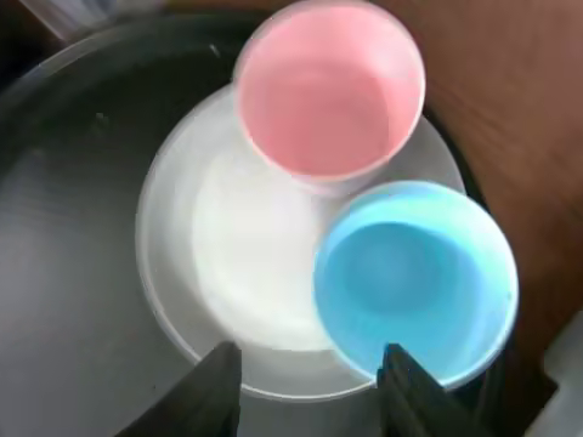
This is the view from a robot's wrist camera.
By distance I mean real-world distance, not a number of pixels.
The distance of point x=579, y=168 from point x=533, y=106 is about 4.6cm.
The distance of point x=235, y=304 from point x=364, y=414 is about 9.9cm.
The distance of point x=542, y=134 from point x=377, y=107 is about 13.3cm.
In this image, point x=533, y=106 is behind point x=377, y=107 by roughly 6.8cm.
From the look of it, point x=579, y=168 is 22.5cm from the camera.
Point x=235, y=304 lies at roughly 24.1cm from the camera.
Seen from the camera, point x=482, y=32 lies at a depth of 24.4cm.
